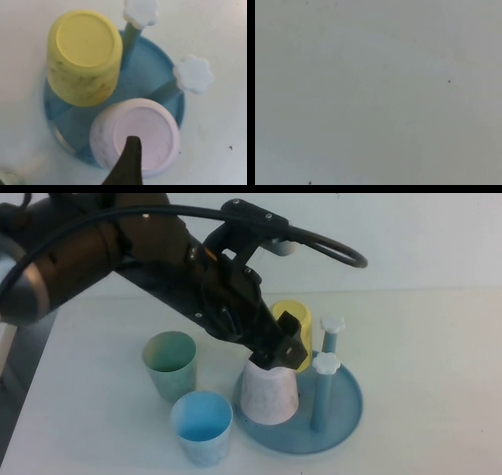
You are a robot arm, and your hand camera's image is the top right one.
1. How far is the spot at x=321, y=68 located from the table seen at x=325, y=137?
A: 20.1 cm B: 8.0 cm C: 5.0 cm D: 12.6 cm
C
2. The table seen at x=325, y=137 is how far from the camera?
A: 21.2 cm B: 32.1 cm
B
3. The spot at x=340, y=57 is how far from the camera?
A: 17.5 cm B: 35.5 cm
B
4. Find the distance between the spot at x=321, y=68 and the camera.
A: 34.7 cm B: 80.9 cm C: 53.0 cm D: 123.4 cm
A
